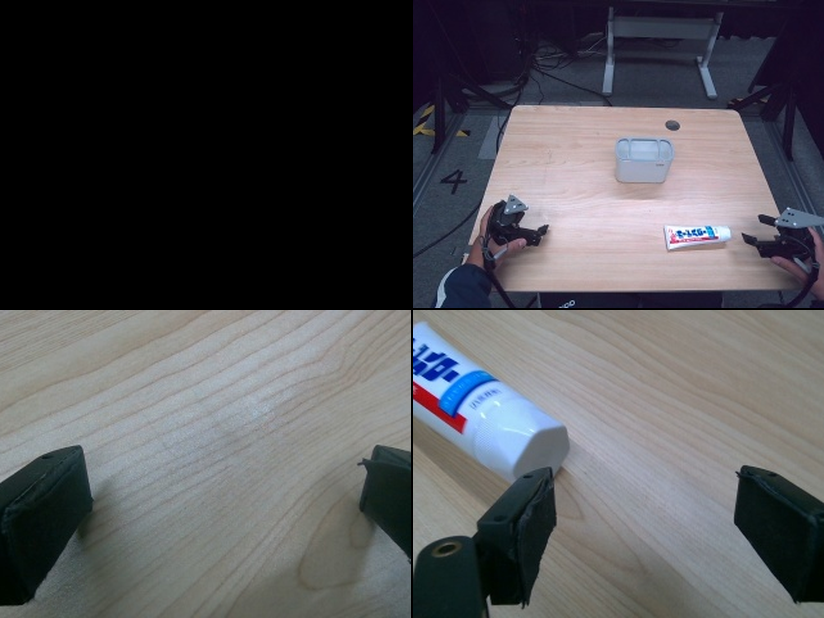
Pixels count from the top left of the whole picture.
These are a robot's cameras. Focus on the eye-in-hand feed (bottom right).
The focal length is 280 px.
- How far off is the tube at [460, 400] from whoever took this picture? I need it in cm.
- 12.9 centimeters
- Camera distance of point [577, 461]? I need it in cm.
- 16.1 centimeters
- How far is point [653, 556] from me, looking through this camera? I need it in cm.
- 13.7 centimeters
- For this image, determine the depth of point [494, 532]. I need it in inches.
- 2.5 inches
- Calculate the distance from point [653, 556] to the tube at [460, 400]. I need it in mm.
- 118 millimeters
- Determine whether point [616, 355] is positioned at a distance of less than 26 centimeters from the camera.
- yes
